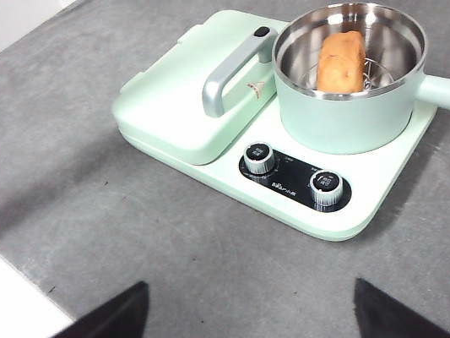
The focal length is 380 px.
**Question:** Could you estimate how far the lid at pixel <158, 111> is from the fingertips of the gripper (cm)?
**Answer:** 38.4

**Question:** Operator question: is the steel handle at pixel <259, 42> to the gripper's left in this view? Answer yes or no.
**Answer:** no

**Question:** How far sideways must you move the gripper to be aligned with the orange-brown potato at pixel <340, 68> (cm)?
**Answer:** right: 9.1

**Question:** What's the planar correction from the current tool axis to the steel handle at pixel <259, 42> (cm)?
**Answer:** right: 1.0, up: 8.4

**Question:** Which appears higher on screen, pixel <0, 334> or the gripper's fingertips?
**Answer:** the gripper's fingertips

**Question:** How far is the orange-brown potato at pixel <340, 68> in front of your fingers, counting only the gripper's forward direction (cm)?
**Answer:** 30.5

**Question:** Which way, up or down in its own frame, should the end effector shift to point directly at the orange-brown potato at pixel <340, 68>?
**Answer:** up

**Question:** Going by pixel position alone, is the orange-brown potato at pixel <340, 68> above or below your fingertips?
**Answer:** above

